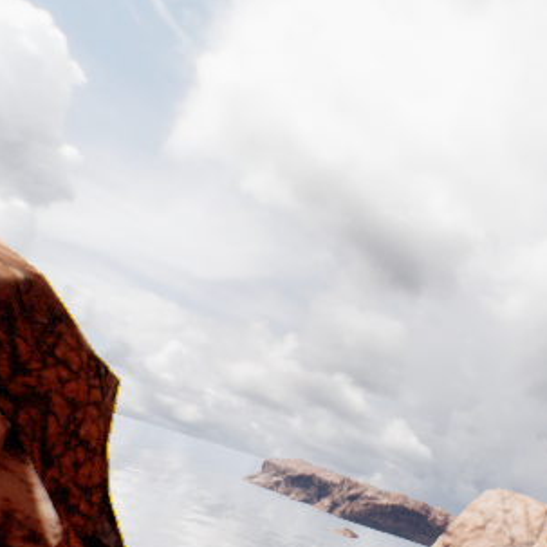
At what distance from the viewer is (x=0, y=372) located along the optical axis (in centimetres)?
810

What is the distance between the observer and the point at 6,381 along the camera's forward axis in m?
8.09

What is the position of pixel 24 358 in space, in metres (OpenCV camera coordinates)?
(-3.38, 1.30, 8.67)

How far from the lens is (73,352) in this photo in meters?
9.91

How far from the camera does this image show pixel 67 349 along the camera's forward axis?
9782 millimetres

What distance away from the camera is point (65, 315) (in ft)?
34.0

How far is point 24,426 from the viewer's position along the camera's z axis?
7.96 metres

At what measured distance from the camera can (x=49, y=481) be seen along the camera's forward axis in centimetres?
796

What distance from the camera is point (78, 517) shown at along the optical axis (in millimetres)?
8218

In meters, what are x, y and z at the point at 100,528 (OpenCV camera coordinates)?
(-2.56, 3.88, 8.63)

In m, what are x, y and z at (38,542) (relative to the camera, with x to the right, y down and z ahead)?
(-2.44, 2.88, 6.15)

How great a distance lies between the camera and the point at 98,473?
30.2 feet
